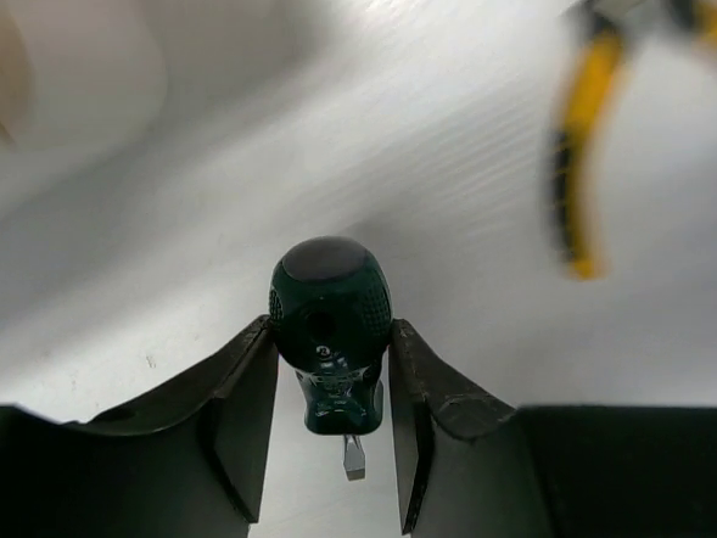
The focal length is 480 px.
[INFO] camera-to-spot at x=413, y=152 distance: 0.185 m
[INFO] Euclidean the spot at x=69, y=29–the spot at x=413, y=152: 0.133 m
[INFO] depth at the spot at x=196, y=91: 0.179 m
